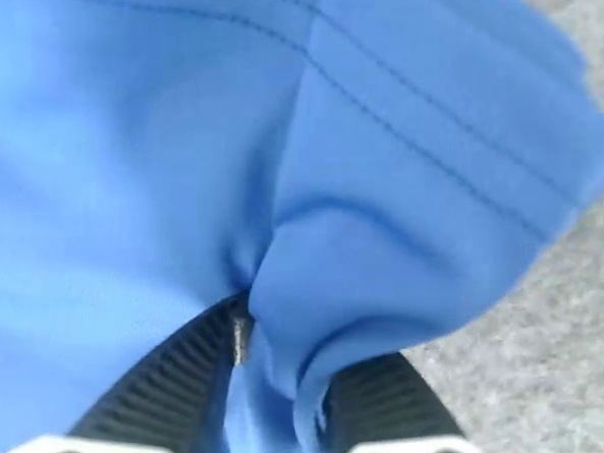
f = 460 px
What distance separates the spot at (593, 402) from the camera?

I'd say 5.0 inches.

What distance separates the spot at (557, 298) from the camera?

I'd say 4.6 inches.

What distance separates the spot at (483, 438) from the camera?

I'd say 5.3 inches.

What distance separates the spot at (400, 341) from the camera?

I'd say 4.3 inches.

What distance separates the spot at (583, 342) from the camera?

I'd say 4.7 inches.

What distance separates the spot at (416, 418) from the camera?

I'd say 3.4 inches.

